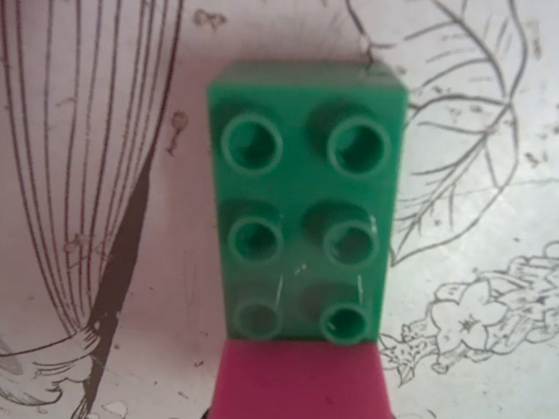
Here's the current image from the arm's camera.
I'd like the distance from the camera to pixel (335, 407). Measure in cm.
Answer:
Somewhere near 7.2 centimetres.
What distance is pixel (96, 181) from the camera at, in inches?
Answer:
Its depth is about 3.8 inches.
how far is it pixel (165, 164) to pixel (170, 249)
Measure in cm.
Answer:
It comes to 2.1 centimetres.
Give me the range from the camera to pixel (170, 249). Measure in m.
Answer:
0.102 metres, roughly.
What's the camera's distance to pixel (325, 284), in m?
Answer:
0.078 metres from the camera.
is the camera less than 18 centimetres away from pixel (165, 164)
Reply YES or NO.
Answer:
YES
